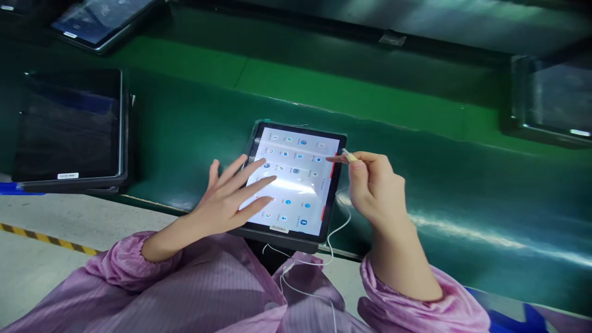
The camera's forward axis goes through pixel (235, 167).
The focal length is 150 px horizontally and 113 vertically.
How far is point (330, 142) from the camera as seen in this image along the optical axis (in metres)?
0.26

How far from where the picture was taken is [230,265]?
0.686ft

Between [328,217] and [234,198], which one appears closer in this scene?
[234,198]

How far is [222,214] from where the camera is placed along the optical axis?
17.8 centimetres

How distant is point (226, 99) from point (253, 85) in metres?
0.08

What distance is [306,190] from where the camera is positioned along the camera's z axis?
0.25 m

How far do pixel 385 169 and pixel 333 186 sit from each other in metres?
0.09

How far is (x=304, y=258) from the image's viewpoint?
0.34 metres

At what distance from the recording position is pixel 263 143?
10.26 inches

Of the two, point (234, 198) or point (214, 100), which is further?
point (214, 100)

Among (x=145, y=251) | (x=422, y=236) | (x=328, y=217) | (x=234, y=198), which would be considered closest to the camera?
(x=234, y=198)

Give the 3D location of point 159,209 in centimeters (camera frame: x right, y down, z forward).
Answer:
(-14.5, 10.7, 27.8)

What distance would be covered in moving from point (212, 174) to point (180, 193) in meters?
0.10

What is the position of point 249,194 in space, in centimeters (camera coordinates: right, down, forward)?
(1.7, 4.7, 18.5)

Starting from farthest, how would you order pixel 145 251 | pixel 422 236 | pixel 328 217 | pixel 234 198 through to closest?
pixel 422 236 → pixel 328 217 → pixel 145 251 → pixel 234 198

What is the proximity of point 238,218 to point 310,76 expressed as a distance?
1.429 ft

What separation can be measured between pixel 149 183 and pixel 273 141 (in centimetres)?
26.1

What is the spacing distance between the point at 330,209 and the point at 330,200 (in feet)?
0.07

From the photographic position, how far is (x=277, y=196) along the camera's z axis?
0.24 metres

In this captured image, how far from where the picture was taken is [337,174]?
9.82 inches

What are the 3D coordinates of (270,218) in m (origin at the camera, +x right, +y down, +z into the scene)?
(0.057, 0.113, 0.239)

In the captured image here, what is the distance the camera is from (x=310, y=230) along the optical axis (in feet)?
0.77
